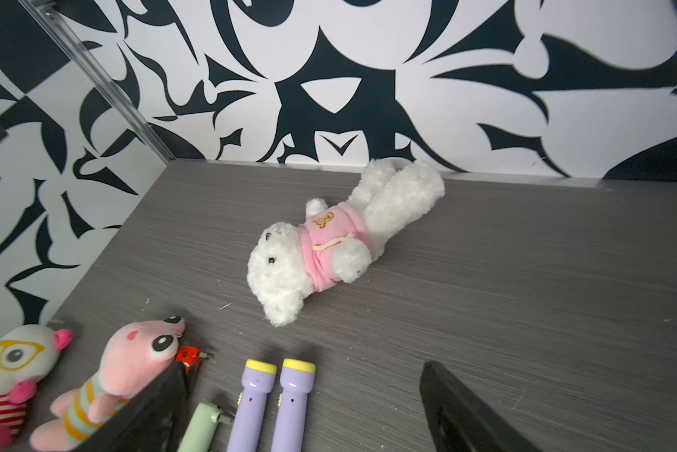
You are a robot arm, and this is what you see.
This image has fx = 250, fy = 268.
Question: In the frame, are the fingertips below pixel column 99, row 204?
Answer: Yes

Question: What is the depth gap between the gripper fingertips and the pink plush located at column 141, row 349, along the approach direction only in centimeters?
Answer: 19.5 centimetres

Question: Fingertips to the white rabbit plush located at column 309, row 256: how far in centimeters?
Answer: 26.3 centimetres

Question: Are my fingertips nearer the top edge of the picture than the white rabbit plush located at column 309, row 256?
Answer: No

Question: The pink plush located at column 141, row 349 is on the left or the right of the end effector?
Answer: Left

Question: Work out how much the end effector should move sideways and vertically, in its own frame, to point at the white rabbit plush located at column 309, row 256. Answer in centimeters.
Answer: Left: 0.3 centimetres and down: 10.5 centimetres

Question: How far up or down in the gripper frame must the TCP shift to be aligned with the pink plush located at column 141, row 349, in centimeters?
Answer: Down: 22.8 centimetres

